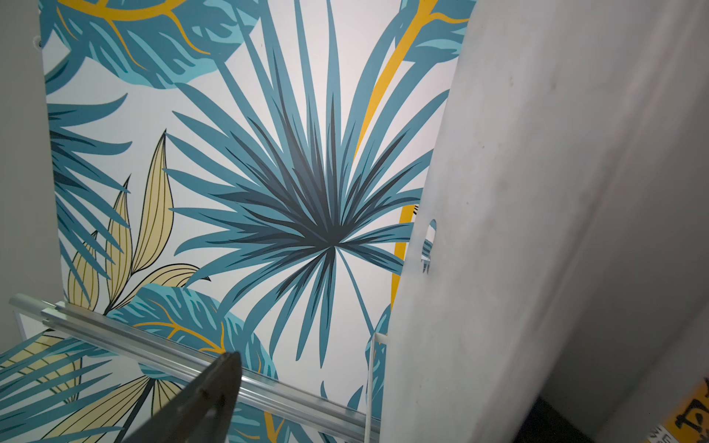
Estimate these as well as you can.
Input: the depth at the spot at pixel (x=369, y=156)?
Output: 0.330 m
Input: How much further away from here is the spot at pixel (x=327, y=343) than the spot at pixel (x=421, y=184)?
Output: 0.096 m
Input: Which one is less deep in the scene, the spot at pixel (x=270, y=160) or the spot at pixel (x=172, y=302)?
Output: the spot at pixel (x=270, y=160)
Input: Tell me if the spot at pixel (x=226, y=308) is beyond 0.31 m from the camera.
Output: yes
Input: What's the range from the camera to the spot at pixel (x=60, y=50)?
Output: 0.352 m
